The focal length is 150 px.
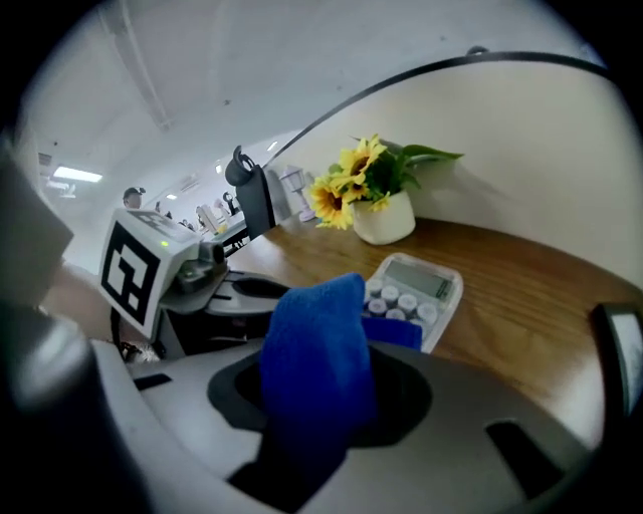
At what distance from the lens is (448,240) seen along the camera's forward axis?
0.652ft

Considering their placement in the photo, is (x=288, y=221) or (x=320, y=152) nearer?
(x=320, y=152)

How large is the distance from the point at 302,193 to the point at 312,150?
147 mm

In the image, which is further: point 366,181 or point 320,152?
point 320,152

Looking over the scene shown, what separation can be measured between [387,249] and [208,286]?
0.244 metres

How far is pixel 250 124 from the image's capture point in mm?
2696

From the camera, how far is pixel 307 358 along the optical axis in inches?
2.48

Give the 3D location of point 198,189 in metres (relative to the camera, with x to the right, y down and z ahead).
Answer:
(-3.593, -2.031, 3.460)

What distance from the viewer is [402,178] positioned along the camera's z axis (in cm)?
20.2

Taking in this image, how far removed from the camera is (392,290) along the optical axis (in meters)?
0.140

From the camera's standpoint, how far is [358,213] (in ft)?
0.835

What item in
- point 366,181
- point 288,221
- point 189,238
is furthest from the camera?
point 288,221

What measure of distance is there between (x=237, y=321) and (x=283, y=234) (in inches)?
16.71

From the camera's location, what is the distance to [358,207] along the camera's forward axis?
24.6 cm

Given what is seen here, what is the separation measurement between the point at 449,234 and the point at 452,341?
0.184 meters

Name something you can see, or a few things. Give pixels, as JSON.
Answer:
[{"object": "folded blue fabric cloth", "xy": [315, 371]}]

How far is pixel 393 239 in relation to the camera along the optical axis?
24.1 centimetres

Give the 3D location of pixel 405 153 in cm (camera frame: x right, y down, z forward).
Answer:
(12.1, -15.4, 17.7)
